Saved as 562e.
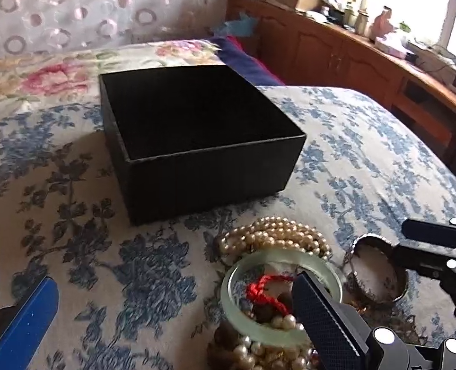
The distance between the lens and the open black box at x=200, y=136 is 264 millimeters.
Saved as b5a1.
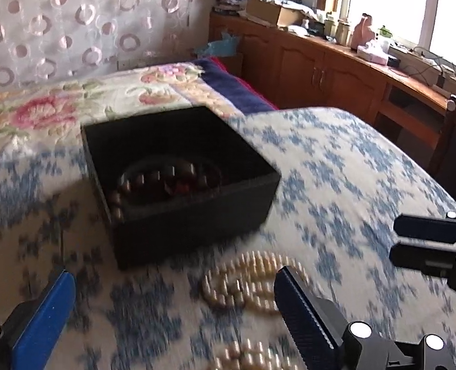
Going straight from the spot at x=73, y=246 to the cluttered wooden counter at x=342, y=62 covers 1493 millimeters.
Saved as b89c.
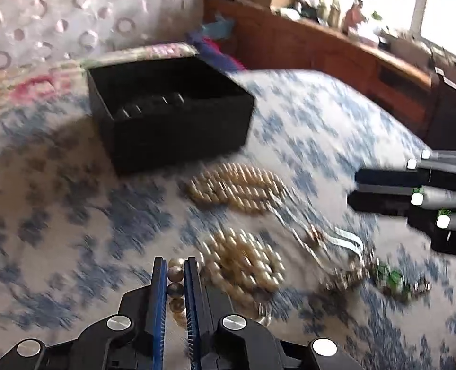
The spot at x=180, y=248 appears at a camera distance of 188 millimeters.
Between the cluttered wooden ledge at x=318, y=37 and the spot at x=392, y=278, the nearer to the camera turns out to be the spot at x=392, y=278.
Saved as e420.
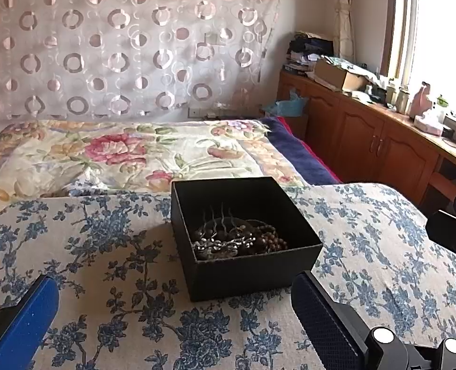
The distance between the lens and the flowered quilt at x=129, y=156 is 1103 millimeters.
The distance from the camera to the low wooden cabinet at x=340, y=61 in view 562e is 1379 millimeters.
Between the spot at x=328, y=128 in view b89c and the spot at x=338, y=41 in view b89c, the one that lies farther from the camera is the spot at x=338, y=41 in view b89c.
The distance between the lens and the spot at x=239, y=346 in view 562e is 135 millimeters.
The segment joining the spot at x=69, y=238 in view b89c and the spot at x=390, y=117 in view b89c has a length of 498 millimeters.
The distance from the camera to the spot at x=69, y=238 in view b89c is 174 millimeters.
